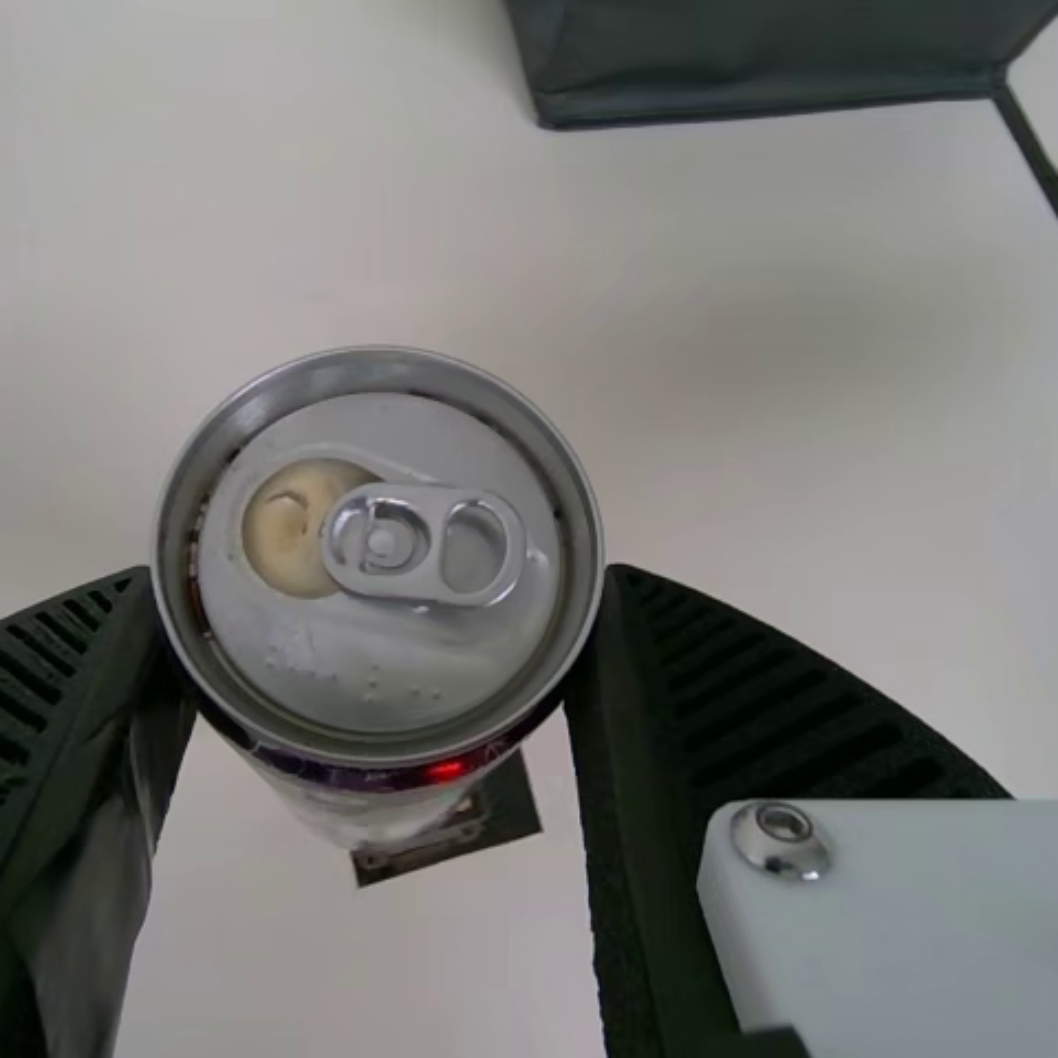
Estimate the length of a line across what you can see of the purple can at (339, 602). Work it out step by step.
True size ≈ 5.9 cm
Opposite edges: (214, 725), (539, 410)
Size in pixels = √((539 - 214)² + (725 - 410)²) = 453 px
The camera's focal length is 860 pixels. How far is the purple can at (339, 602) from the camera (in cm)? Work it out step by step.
Distance = focal length · true size / size in pixels = 860 · 5.9 / 453 = 11.2 cm
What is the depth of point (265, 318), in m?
0.364
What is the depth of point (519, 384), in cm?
37.7
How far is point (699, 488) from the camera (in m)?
0.377
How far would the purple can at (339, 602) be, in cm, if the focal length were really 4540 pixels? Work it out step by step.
Distance = focal length · true size / size in pixels = 4540 · 5.9 / 453 = 59.1 cm
